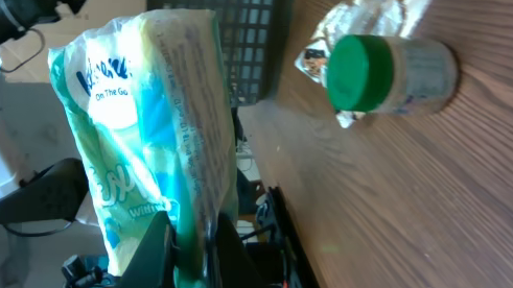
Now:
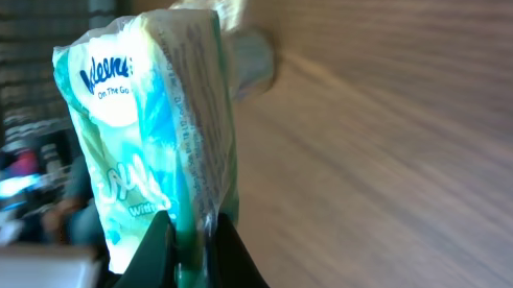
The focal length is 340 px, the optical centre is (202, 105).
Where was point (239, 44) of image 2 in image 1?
[414, 55]
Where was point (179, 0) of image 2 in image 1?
[349, 0]
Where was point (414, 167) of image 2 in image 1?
out of view
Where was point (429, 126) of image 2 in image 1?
out of view
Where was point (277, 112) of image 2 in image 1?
[444, 138]
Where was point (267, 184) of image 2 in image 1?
[412, 215]
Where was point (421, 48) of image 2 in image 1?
out of view
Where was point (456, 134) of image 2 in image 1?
out of view
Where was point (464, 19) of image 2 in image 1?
out of view
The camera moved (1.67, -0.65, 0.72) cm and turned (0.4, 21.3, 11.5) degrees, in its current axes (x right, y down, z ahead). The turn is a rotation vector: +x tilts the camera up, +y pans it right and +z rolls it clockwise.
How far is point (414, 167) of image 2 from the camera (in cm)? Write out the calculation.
Match in image 1: out of view, so can't triangulate
Estimated depth ≈ 22.6 cm
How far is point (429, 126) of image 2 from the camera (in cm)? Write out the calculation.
Match in image 1: out of view, so can't triangulate
Estimated depth ≈ 21.4 cm
